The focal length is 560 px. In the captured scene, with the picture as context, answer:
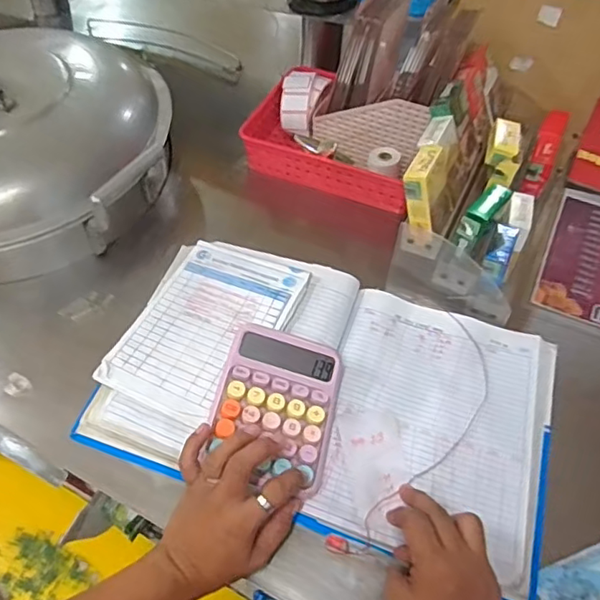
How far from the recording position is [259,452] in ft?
1.484

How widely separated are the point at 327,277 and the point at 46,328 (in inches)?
13.03

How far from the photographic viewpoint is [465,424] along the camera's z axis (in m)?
0.566

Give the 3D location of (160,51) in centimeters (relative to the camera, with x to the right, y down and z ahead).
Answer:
(-25.8, -45.8, 100.3)

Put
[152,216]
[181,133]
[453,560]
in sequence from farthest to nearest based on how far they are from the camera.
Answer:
[181,133] > [152,216] > [453,560]

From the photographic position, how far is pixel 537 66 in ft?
2.445

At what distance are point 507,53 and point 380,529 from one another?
0.607 m

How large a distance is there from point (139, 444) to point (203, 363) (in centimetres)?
10.0

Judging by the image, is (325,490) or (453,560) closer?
(453,560)

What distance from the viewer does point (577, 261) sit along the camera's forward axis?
28.56 inches

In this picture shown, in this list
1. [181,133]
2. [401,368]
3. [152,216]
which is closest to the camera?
[401,368]

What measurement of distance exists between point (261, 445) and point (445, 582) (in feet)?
0.548

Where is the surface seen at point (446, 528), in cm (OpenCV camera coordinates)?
(11.5, 18.1, 45.9)

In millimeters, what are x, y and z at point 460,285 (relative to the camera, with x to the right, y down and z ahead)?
(172, -16, 629)

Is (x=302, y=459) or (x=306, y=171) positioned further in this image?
(x=306, y=171)

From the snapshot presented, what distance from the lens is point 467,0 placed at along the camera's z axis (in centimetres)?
73.3

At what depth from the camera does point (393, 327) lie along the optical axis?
2.061 feet

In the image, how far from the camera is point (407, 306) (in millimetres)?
650

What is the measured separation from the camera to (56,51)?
77.0 centimetres

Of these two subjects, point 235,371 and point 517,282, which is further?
point 517,282

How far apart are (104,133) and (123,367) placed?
336mm

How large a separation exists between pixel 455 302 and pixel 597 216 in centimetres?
26.9

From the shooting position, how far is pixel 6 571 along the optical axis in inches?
51.16
